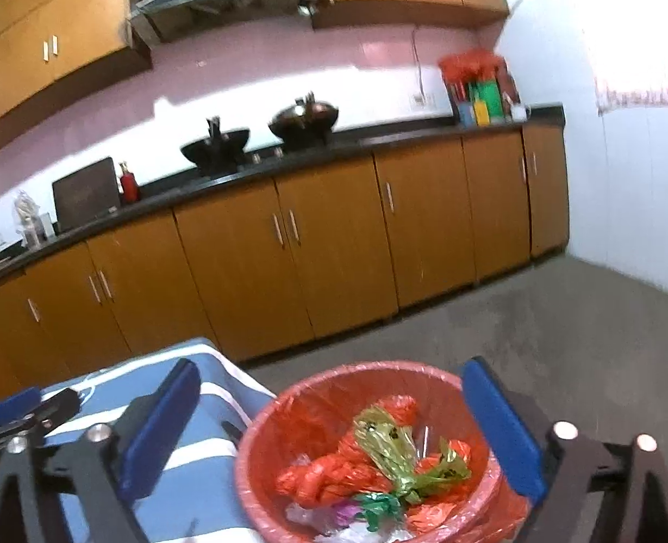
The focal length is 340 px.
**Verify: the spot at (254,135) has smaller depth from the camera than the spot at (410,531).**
no

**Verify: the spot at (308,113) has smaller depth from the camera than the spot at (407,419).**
no

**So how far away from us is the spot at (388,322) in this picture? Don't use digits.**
one hundred forty-three centimetres

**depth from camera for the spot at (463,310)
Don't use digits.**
one hundred thirty-eight centimetres

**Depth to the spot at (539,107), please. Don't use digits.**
one hundred forty-three centimetres

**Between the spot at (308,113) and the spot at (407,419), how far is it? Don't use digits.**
one hundred sixteen centimetres

